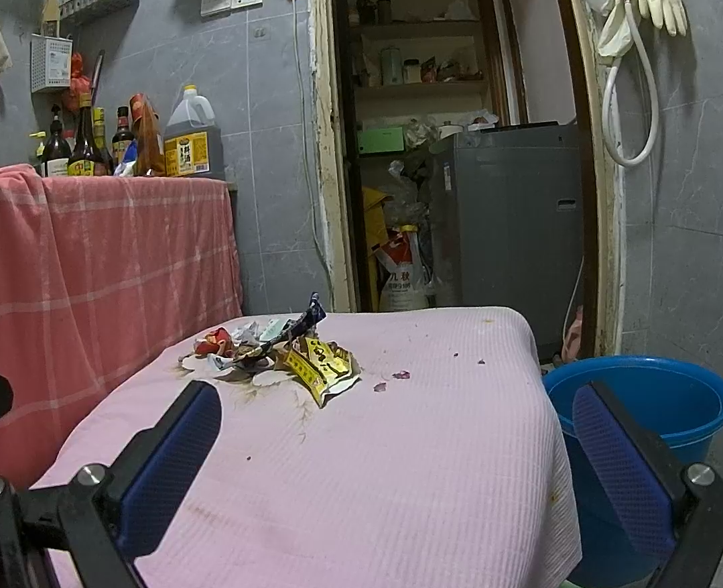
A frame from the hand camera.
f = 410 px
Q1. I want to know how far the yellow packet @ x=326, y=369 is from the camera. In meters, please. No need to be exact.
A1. 0.37 m

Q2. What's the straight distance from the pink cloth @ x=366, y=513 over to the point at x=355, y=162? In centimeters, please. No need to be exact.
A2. 168 cm

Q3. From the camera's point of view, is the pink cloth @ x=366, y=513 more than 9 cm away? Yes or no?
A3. yes

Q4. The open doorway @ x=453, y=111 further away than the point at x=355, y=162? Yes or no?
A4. yes

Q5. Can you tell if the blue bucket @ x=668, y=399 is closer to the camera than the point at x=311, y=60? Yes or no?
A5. yes

